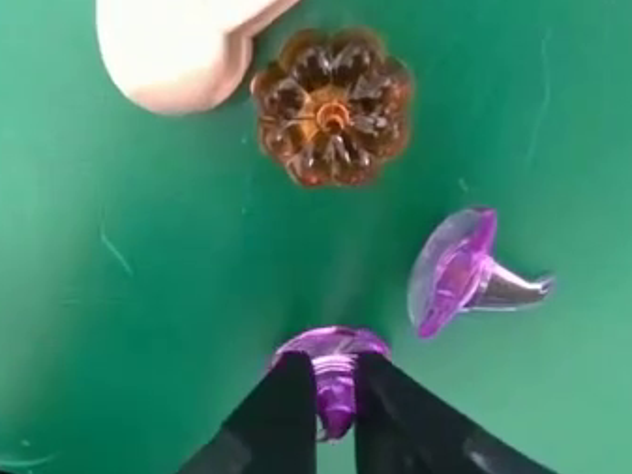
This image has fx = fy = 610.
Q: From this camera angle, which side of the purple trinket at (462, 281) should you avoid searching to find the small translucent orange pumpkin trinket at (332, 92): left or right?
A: Right.
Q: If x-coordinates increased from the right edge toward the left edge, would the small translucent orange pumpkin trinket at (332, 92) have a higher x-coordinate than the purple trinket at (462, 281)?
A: Yes.
